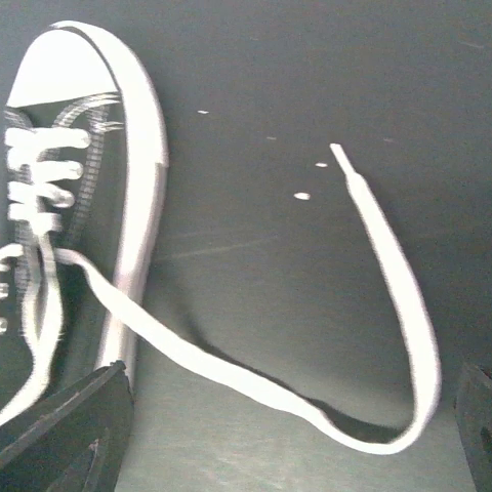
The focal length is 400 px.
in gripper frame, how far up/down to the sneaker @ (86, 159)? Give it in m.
up by 0.023 meters
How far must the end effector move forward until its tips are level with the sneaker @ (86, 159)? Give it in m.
0.130 meters
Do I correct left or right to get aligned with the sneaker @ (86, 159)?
left
